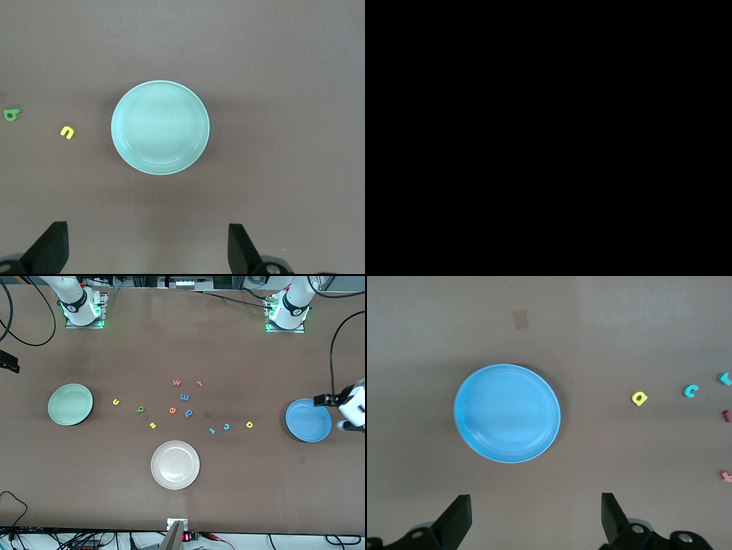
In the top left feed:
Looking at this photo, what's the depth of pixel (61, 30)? Roughly 50.5 cm from the viewpoint.
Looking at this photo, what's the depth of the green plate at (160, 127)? Roughly 57.0 cm from the viewpoint.
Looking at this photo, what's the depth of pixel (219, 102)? Roughly 56.5 cm from the viewpoint.
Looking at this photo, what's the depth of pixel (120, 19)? Roughly 50.6 cm from the viewpoint.
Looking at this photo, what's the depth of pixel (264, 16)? Roughly 52.1 cm from the viewpoint.
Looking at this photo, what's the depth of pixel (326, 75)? Roughly 56.2 cm from the viewpoint.
